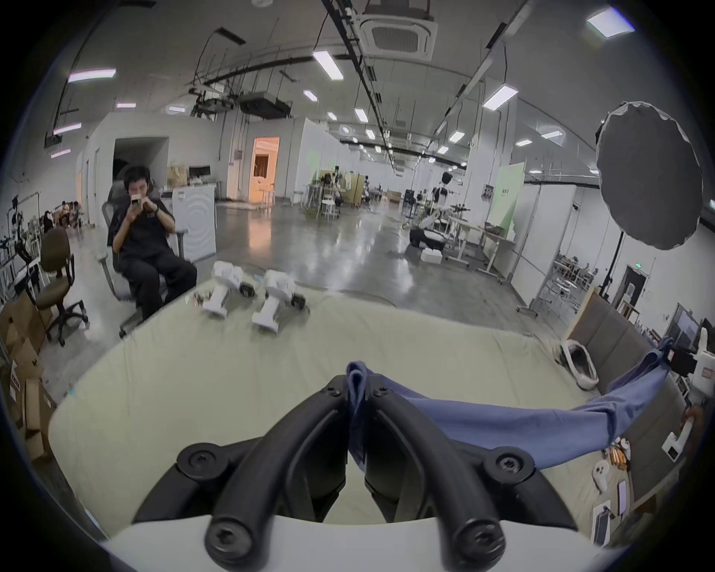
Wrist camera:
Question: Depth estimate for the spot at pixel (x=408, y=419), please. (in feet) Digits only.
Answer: 0.2

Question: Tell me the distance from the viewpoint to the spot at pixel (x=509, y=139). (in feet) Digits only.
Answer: 12.5

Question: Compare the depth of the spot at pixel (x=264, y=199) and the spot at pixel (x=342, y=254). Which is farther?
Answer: spot at pixel (x=264, y=199)

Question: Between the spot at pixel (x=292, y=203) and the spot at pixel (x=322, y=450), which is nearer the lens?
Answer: spot at pixel (x=322, y=450)

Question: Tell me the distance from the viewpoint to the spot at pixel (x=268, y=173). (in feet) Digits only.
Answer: 19.6

